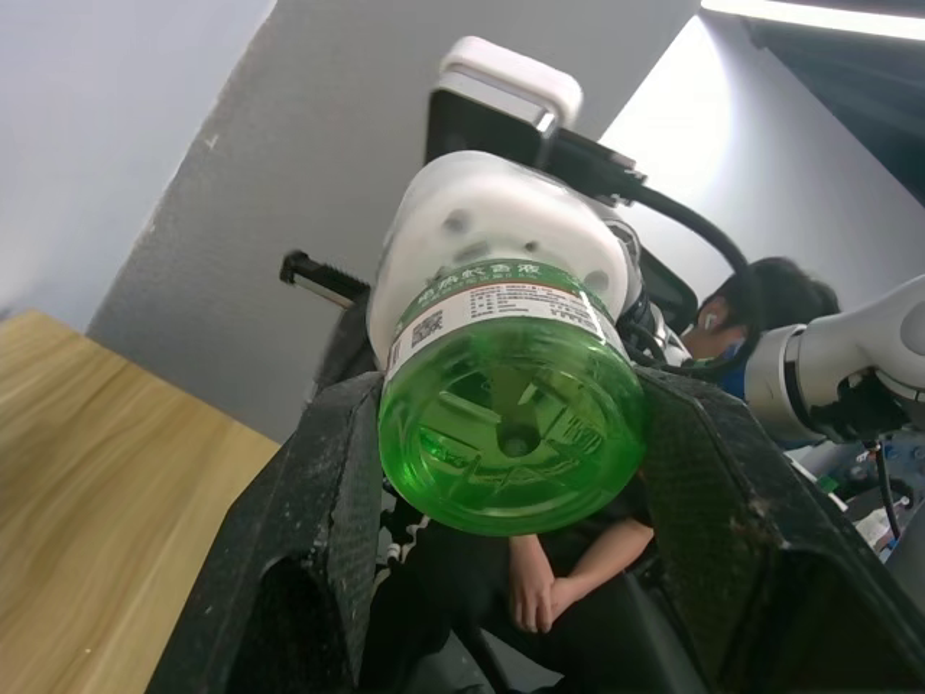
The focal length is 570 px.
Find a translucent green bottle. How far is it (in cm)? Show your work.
Position in the image: (512, 415)
Edges: (512, 260), (512, 534)
Apparent size = 534 - 260 = 274 px
Actual size ~ 4.9 cm
Distance = focal length * actual size / apparent size = 570 * 4.9 / 274 = 10.2 cm
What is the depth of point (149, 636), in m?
0.306
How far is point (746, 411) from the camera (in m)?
0.074
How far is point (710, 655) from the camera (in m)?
0.070
